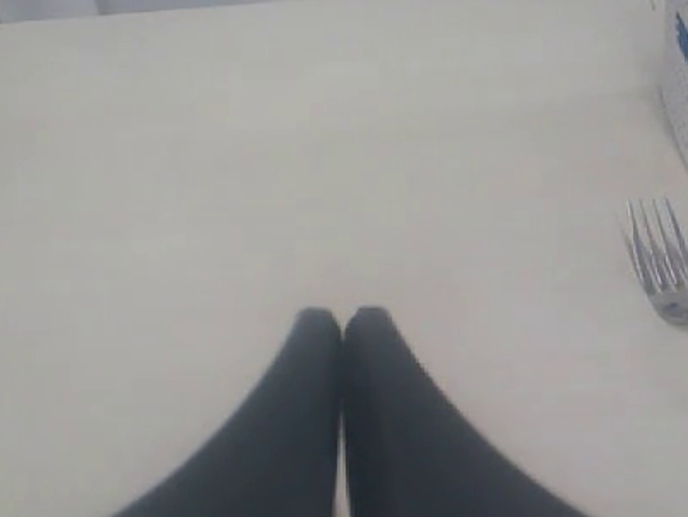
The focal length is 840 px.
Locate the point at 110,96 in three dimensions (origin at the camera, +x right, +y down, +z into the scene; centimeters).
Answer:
(-16.0, -11.1, 57.0)

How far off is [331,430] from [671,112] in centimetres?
44.0

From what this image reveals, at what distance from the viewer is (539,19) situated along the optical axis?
1.947ft

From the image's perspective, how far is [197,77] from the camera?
1.901 ft

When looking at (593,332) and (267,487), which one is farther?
(593,332)

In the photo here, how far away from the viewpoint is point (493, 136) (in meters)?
0.487

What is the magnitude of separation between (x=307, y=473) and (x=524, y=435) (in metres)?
0.270

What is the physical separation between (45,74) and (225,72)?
0.136 metres

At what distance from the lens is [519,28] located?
588 mm

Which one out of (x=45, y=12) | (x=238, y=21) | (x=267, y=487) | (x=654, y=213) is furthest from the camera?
(x=45, y=12)

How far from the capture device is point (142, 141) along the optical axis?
0.522m

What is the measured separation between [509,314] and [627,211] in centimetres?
9.4

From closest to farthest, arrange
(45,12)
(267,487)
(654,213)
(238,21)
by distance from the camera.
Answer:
(267,487)
(654,213)
(238,21)
(45,12)

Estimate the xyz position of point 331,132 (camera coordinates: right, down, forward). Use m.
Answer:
(-0.008, -0.077, 0.508)

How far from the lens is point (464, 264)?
16.02 inches

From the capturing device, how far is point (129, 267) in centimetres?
43.1

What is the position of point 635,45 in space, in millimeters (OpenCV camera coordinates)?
(196, -142, 554)

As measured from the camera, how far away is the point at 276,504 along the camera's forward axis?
69 mm

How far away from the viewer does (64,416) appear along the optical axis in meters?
0.363

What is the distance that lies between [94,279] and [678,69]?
1.068 feet

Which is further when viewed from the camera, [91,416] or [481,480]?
[91,416]

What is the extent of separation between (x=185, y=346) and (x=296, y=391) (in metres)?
0.303

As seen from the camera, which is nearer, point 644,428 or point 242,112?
point 644,428
